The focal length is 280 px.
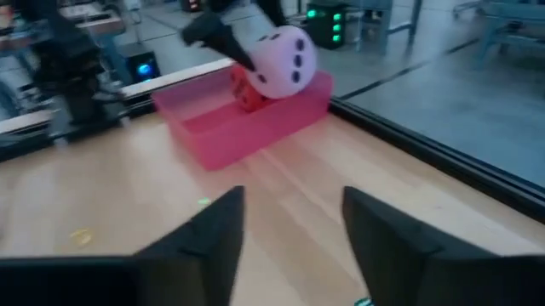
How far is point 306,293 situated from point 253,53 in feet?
1.00

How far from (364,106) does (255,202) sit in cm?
198.8

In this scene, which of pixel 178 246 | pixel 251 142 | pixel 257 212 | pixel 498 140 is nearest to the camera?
pixel 178 246

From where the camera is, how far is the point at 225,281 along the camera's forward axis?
78 millimetres

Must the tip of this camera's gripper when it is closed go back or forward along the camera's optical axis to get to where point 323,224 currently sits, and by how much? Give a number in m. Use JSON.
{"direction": "forward", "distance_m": 0.187}

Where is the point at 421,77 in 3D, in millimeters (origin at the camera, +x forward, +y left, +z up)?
(2449, -1326, 668)

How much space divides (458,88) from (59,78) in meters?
2.60

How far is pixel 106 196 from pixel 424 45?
3.60m

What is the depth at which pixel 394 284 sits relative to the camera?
0.07 metres

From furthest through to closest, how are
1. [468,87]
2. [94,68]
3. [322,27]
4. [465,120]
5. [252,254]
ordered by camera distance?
[322,27]
[468,87]
[465,120]
[94,68]
[252,254]

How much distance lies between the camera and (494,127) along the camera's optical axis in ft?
5.78

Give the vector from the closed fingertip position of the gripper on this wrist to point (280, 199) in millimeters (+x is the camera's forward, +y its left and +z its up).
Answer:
(222, 0, -37)

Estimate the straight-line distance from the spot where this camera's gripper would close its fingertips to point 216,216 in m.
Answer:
0.04

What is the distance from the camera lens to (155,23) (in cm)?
427.2

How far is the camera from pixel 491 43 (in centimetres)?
258.0

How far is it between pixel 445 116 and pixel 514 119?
0.41 meters

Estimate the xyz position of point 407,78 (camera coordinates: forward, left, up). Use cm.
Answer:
(245.9, -120.8, 66.2)

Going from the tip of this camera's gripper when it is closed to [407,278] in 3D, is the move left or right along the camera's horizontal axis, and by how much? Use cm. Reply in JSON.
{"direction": "right", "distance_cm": 2.2}

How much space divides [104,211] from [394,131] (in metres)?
0.40

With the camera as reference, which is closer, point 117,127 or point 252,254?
point 252,254

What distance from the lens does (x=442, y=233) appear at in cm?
6.8

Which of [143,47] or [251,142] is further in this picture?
[143,47]

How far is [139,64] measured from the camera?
7.257 feet

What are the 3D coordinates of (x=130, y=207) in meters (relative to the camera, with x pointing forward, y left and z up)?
(0.341, 0.174, -0.068)

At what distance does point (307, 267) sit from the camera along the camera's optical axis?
0.850 ft

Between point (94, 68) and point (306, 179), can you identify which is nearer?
point (306, 179)

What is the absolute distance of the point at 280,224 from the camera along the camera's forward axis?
302 mm
